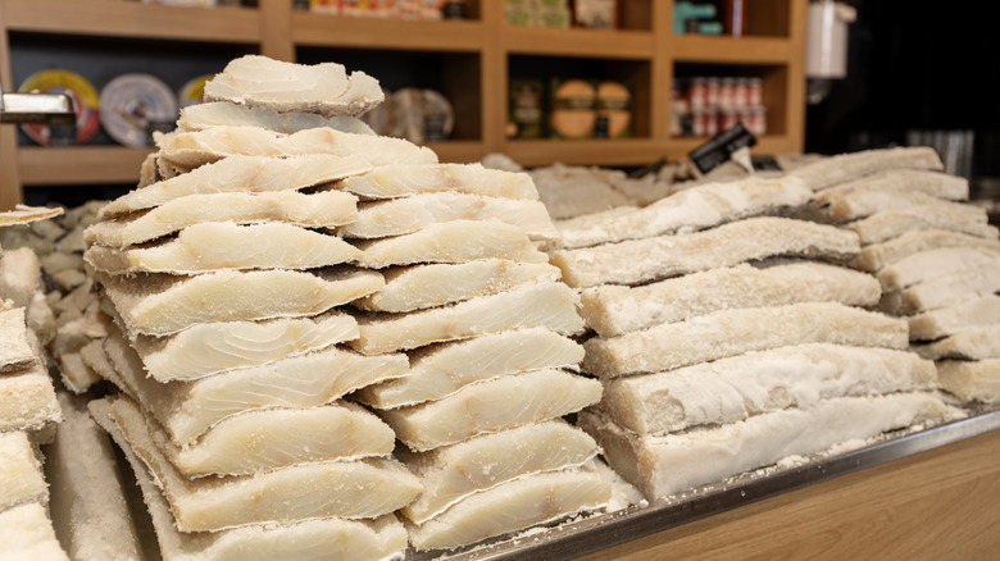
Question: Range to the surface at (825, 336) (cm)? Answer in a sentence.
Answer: Along the camera's viewing axis, the surface at (825, 336) is 91.1 centimetres out.

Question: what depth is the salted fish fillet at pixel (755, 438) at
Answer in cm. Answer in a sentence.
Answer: The depth of the salted fish fillet at pixel (755, 438) is 84.1 centimetres.

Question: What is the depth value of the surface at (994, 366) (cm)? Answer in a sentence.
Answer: The surface at (994, 366) has a depth from the camera of 98.0 centimetres.

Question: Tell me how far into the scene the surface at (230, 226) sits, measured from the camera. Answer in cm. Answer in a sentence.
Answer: Along the camera's viewing axis, the surface at (230, 226) is 69.3 centimetres out.

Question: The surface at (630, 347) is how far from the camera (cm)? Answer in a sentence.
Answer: The depth of the surface at (630, 347) is 83.5 centimetres.

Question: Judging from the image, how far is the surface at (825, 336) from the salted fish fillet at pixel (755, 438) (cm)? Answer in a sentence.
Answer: The salted fish fillet at pixel (755, 438) lies at a distance from the surface at (825, 336) of about 12.3 centimetres.

